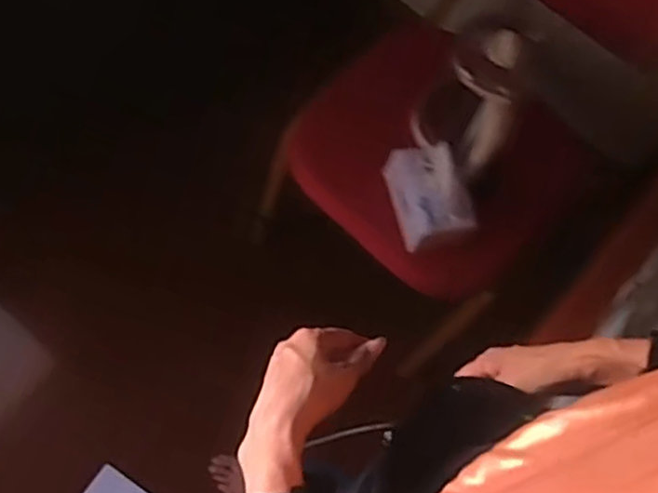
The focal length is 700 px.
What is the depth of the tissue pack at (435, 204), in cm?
103.0
